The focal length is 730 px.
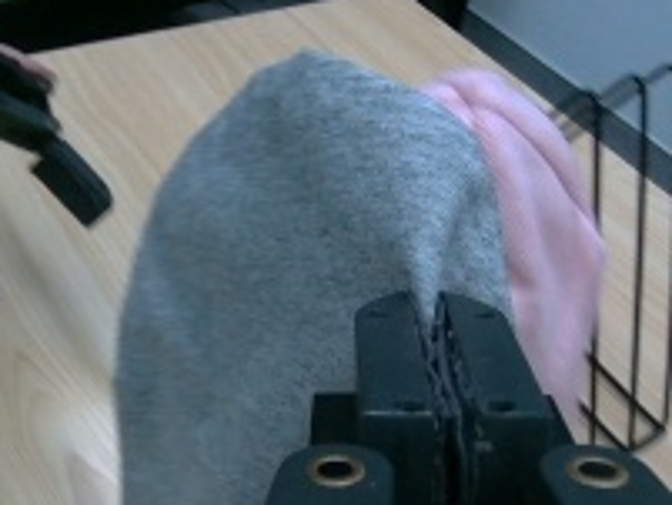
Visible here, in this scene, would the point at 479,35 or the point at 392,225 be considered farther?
the point at 479,35

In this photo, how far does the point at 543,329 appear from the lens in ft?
0.839

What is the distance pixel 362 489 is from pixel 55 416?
333mm

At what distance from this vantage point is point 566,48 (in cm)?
171.2

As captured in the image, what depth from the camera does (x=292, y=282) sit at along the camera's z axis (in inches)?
5.43

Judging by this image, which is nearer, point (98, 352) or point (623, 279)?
point (98, 352)

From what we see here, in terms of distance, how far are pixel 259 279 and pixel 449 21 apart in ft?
5.324

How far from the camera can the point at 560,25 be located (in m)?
1.708

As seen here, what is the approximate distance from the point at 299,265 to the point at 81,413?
270 millimetres

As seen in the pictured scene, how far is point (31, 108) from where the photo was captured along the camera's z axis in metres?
0.346

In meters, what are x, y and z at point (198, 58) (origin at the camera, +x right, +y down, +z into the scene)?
(-0.112, -0.159, 0.618)

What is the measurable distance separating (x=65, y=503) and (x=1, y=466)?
3.7 cm

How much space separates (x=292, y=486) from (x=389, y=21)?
0.694 metres

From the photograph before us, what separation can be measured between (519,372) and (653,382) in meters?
0.384

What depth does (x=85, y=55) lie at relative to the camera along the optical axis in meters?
0.599

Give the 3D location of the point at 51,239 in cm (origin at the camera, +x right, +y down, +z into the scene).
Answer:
(-17.2, -0.7, 44.9)

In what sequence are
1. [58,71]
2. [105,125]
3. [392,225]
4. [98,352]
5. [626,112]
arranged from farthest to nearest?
[626,112] → [58,71] → [105,125] → [98,352] → [392,225]

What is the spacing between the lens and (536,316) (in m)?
0.255

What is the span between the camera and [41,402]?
0.367m

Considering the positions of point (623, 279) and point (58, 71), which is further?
point (58, 71)

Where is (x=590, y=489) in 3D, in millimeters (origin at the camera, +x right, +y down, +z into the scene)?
(24, 22, 65)

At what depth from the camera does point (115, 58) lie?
60.0 centimetres

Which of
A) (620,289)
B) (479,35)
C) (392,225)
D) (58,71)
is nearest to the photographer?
(392,225)
